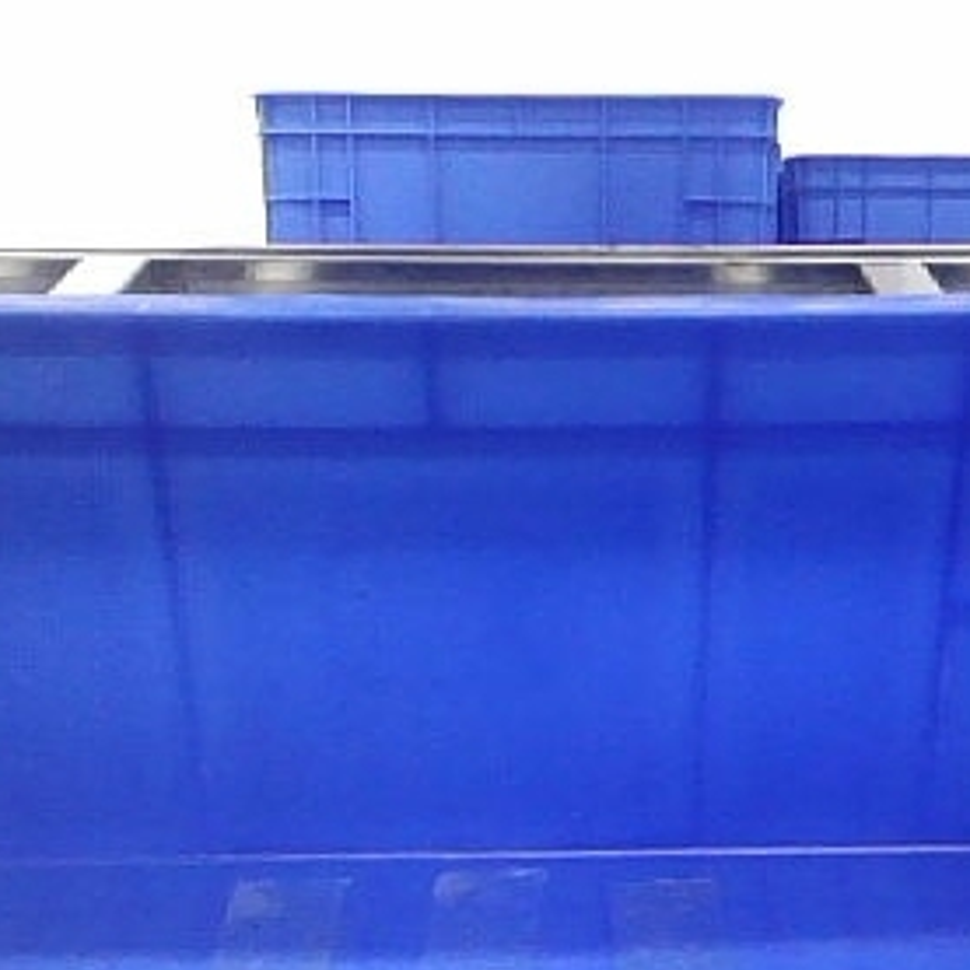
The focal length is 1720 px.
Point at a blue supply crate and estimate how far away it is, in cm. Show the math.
Location: (365, 169)
Opposite edges: (267, 169), (775, 169)
Size in pixels = 775 − 267 = 508 px
True size ≈ 43.6 cm
Distance = focal length × true size ÷ size in pixels = 1720 × 43.6 ÷ 508 = 147.6 cm
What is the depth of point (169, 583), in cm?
44.6
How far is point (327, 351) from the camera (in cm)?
41.9
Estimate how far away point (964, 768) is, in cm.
48.5
